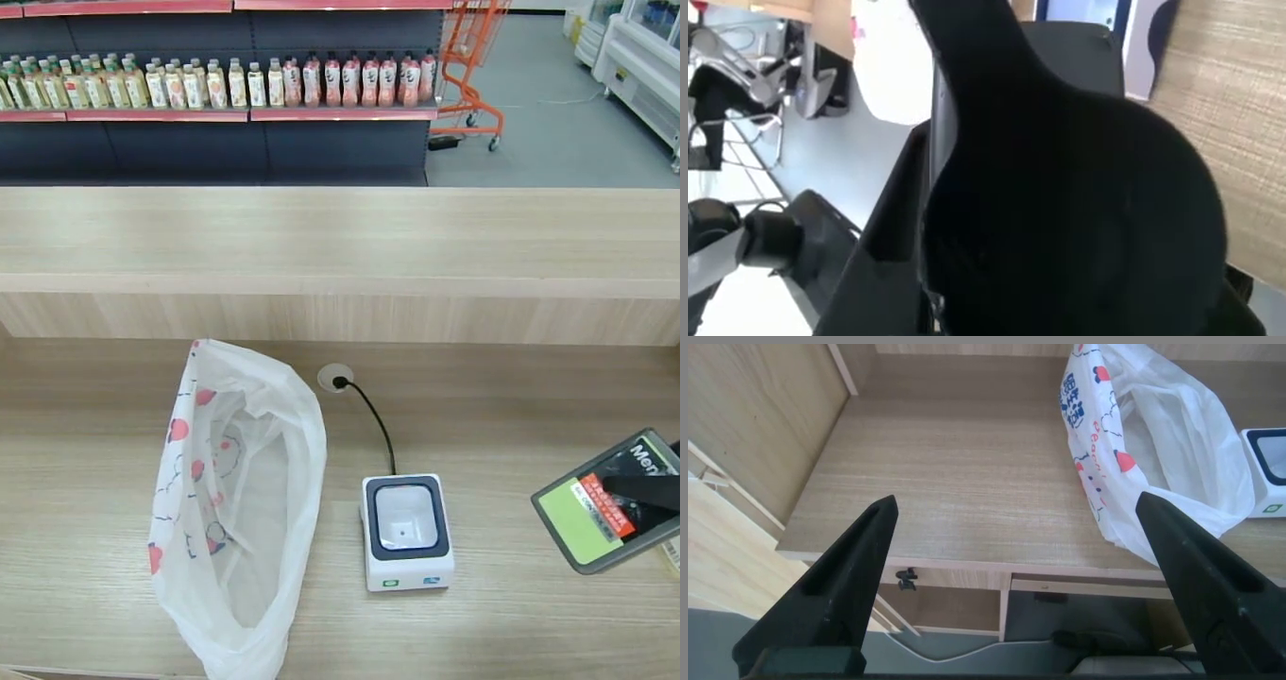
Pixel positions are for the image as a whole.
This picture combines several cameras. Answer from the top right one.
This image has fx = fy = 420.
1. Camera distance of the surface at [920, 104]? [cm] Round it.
Roughly 45 cm.
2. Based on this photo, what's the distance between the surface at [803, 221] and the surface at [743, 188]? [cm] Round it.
About 289 cm.
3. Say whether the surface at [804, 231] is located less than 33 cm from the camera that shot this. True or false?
false
